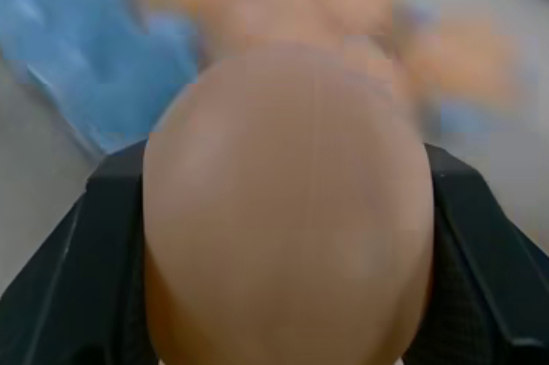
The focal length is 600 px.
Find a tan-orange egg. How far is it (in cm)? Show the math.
Pixel: (288, 183)
Edge pixels: (145, 231), (432, 231)
Apparent size = 432 − 145 = 287 px
Actual size ≈ 3.2 cm
Distance = focal length × actual size / apparent size = 600 × 3.2 / 287 = 6.7 cm
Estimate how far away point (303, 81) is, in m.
0.070
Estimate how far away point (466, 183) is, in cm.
7.4
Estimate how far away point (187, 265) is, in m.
0.064
